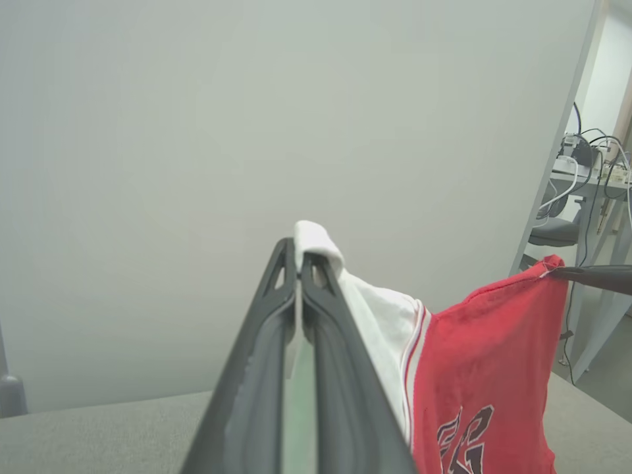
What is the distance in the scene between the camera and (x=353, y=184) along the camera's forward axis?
66.9 centimetres

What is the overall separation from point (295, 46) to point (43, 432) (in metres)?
0.679

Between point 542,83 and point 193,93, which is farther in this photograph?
point 542,83

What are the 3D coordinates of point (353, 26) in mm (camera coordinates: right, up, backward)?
(68, 378, -563)

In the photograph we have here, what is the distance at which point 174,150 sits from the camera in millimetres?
527

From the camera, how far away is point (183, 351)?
66.6 centimetres

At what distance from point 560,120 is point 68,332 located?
3.876 ft

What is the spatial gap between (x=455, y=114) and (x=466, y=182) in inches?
6.34

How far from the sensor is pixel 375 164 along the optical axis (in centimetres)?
67.1

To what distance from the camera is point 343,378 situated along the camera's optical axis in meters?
0.064

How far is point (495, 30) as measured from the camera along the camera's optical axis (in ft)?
2.172

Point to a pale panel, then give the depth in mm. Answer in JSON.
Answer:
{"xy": [260, 131], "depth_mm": 568}

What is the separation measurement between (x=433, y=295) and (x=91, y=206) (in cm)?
79.0

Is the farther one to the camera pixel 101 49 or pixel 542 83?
pixel 542 83

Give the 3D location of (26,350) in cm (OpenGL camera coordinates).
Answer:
(-55.4, -22.1, -55.6)

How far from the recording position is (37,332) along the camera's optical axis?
0.552 metres

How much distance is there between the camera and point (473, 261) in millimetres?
862

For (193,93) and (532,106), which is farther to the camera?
(532,106)
